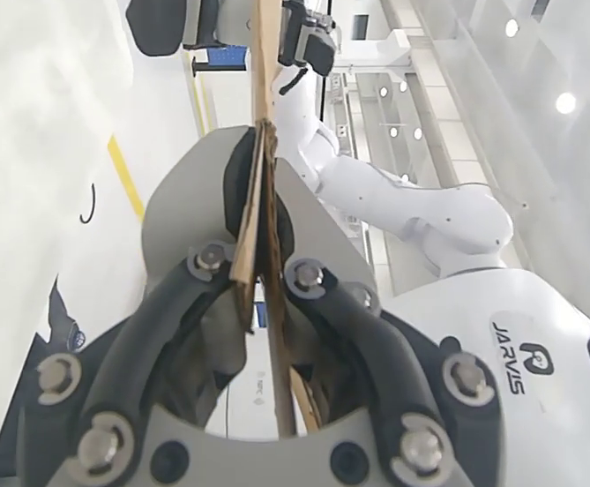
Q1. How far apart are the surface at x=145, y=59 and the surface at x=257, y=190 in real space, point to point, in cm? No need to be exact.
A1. 257

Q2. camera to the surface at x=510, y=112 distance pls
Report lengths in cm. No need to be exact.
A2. 490

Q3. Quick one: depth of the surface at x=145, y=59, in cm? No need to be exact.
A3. 228

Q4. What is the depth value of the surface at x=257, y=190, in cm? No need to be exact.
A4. 11

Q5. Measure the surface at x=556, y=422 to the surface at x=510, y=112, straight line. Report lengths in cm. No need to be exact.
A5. 530

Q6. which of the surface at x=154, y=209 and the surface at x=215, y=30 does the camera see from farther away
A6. surface at x=215, y=30

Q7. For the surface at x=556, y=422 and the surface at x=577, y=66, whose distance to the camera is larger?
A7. surface at x=577, y=66

